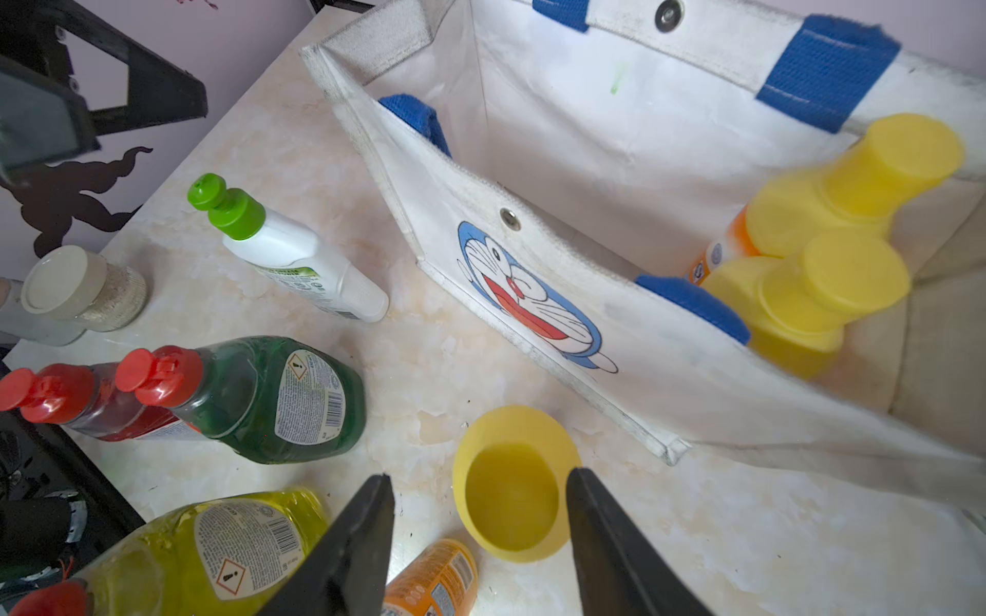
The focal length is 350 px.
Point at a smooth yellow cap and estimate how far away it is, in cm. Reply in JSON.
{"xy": [885, 163], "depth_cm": 12.4}
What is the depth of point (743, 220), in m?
0.181
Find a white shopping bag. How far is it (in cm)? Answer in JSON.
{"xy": [614, 137], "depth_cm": 25.1}
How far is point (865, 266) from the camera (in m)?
0.112
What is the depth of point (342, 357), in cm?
38.5
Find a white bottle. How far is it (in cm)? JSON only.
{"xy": [268, 240], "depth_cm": 25.4}
